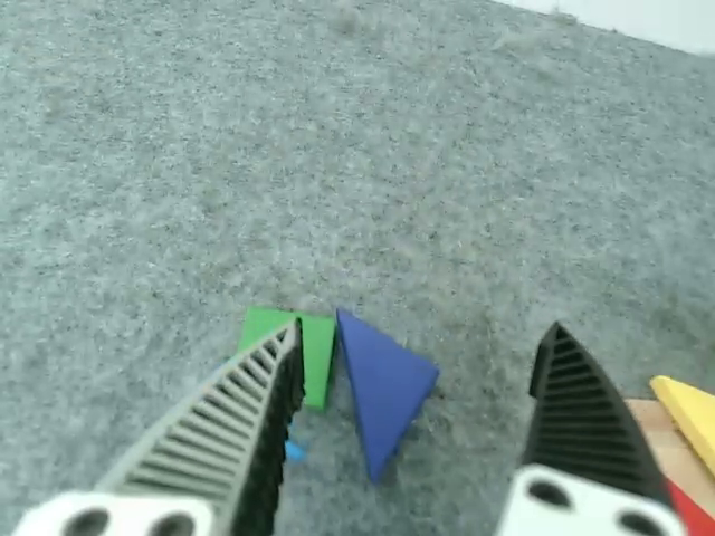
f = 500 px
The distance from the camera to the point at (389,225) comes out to 9.6 inches.
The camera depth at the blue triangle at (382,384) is 7.5 inches.
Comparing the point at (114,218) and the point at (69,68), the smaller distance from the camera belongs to the point at (114,218).
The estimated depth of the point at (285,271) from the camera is 8.7 inches.
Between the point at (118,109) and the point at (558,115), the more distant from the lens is the point at (558,115).
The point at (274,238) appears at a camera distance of 9.0 inches.
